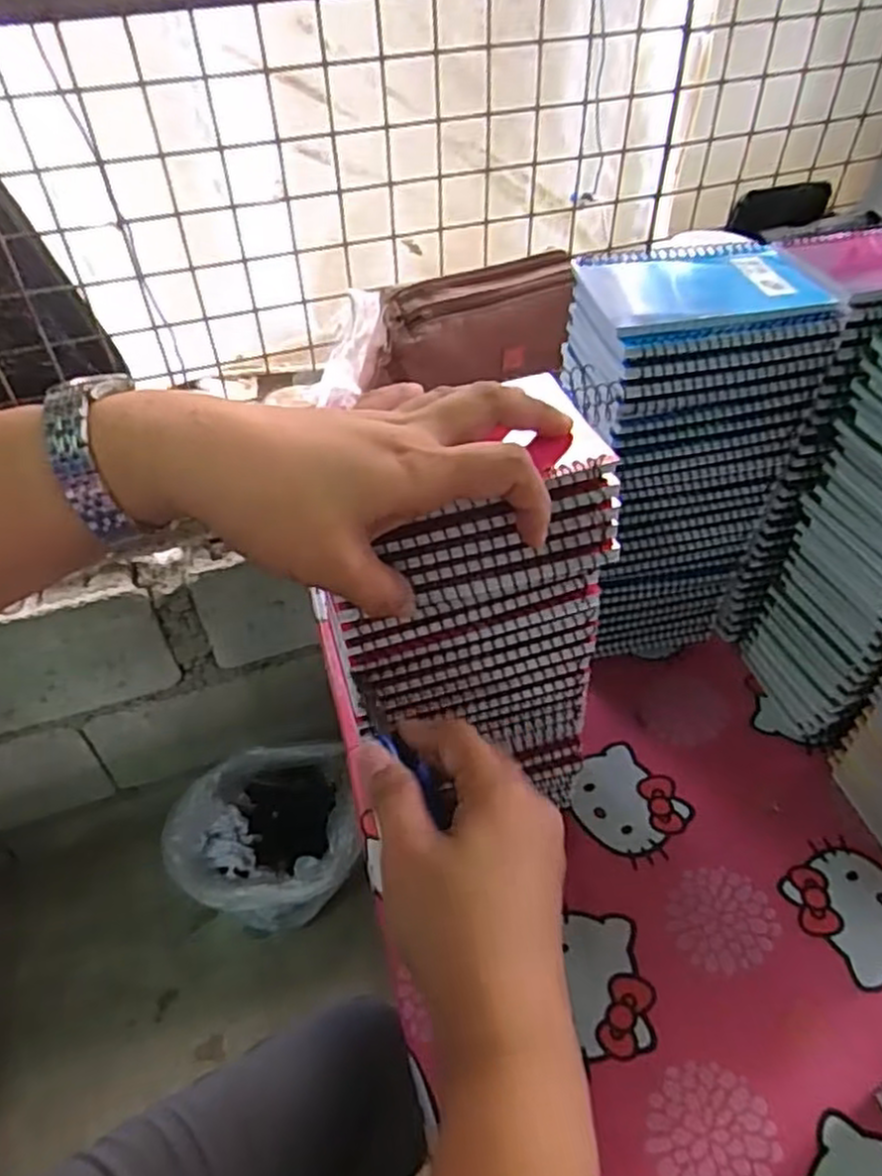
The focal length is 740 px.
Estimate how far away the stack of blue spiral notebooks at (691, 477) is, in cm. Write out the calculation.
Endpoints: (686, 255), (686, 646)
True span ≈ 27.8 cm
Span in the image = 646 − 255 = 391 px
Depth = focal length × true span ÷ span in the image = 740 × 27.8 ÷ 391 = 52.6 cm
